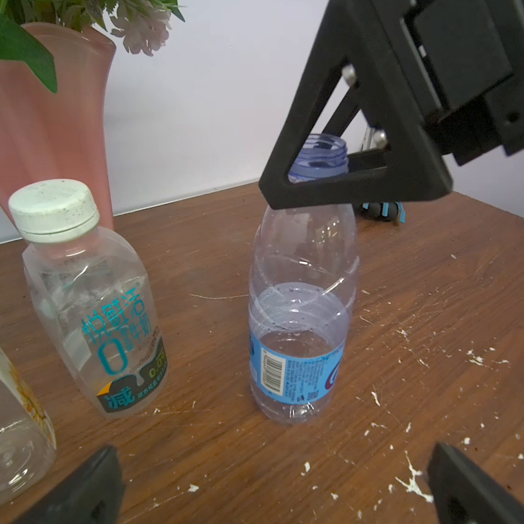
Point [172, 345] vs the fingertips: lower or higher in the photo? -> Higher.
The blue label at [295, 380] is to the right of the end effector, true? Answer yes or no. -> Yes.
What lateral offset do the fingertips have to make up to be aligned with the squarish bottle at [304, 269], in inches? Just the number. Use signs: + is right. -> +0.7
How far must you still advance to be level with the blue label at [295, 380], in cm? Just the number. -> 9.4
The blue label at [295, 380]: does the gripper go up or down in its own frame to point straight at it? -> down
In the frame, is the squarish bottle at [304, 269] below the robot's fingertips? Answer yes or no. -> No.
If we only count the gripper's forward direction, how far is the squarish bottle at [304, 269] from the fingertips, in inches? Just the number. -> 3.5
